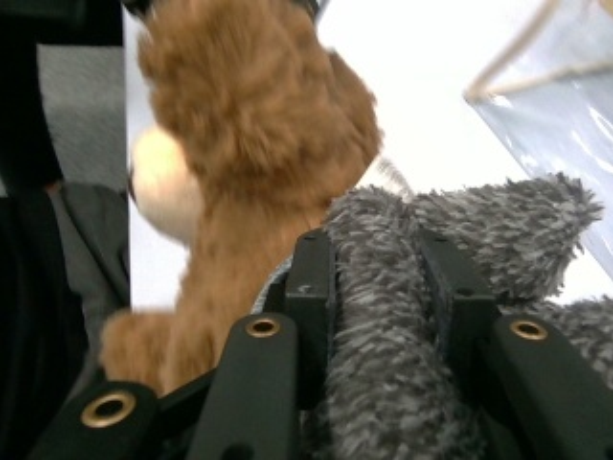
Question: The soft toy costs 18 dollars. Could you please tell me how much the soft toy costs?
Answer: The soft toy costs 18 dollars.

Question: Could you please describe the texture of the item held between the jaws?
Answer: Shaggy and fuzzy

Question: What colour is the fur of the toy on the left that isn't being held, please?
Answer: Golden brown

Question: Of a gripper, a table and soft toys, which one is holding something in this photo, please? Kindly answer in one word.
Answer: Gripper

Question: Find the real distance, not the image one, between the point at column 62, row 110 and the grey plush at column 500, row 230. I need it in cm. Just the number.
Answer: 152.7

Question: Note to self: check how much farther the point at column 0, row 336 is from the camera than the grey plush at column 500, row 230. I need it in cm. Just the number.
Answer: 19.3

